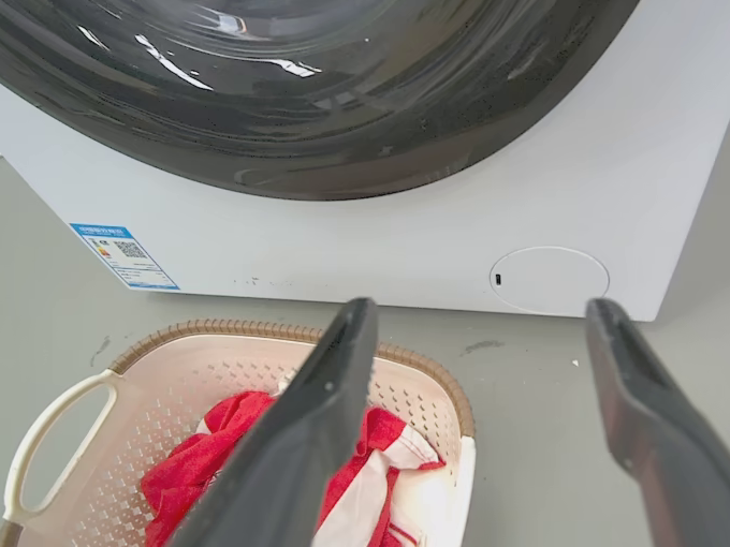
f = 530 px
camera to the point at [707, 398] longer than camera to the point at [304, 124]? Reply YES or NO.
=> YES
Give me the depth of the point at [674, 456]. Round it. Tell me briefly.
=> It's 3 inches away.
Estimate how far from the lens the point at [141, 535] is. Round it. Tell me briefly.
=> Roughly 20 inches.
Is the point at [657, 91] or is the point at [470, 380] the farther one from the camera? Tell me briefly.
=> The point at [470, 380] is further away.
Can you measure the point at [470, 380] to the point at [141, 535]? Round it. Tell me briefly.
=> Just about 13 inches.
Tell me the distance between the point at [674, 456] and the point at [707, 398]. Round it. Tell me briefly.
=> approx 20 inches
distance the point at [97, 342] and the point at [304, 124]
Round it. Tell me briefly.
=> 19 inches or so.
